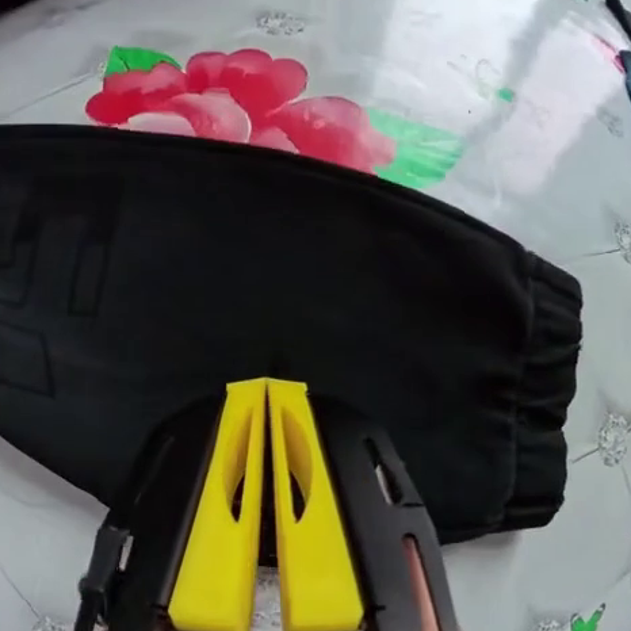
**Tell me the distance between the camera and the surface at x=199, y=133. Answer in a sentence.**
The camera is 19.5 cm from the surface at x=199, y=133.

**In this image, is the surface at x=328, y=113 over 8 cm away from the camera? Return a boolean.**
true

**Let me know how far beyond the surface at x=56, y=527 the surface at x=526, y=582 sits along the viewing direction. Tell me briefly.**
Close to 2.8 cm.

